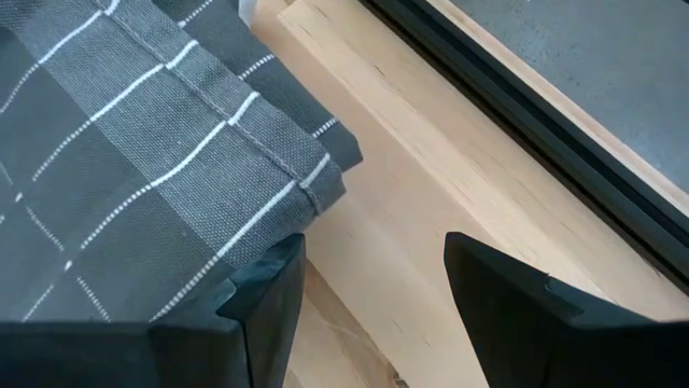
Question: The black frame rail at (517, 87) closer than 30 centimetres to the lens? Answer yes or no.
Answer: yes

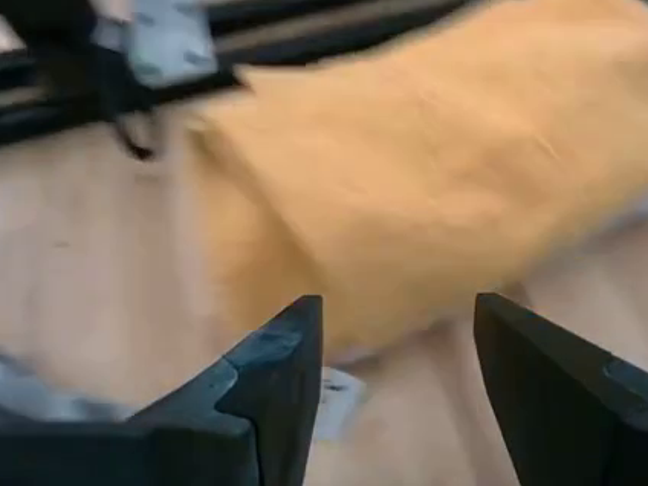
Question: The orange towel at (477, 162) closer than 10 centimetres to the lens? Answer yes or no.
Answer: no

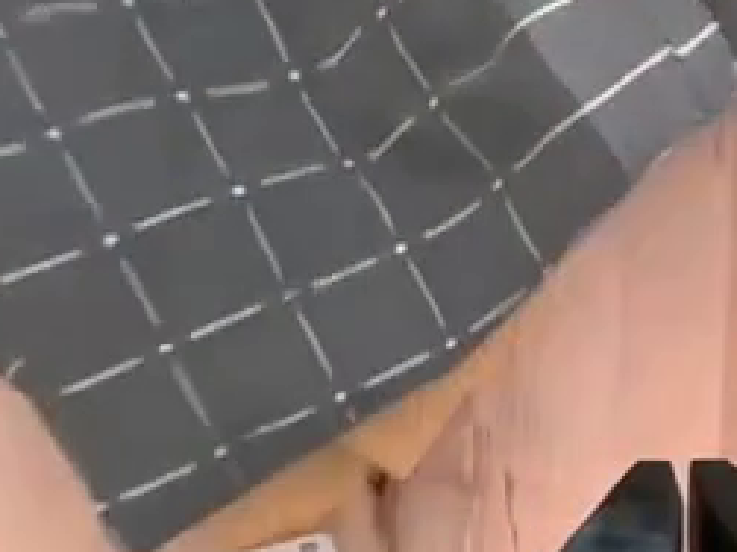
Question: The grey towel at (286, 151) closer than 66 centimetres to the lens? Answer yes or no.
Answer: yes

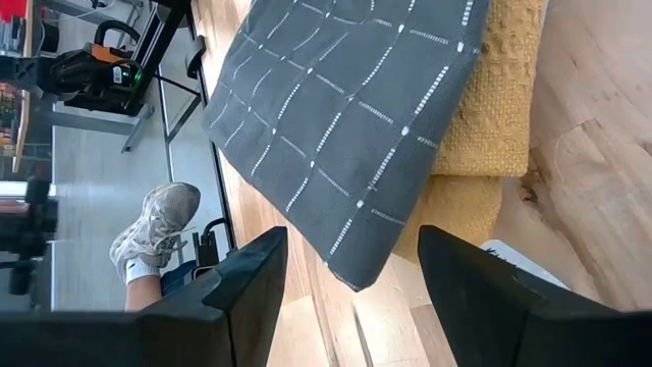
Question: The spot at (332, 234) closer than 20 centimetres to the lens? Answer yes or no.
Answer: yes

